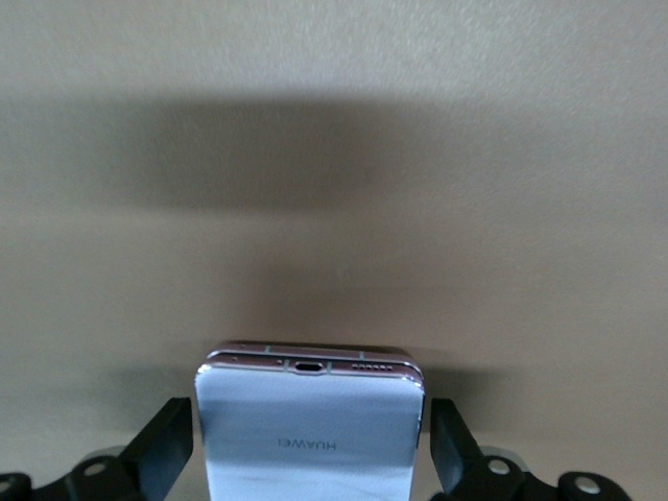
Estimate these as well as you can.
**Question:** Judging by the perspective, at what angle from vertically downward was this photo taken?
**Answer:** approx. 21°

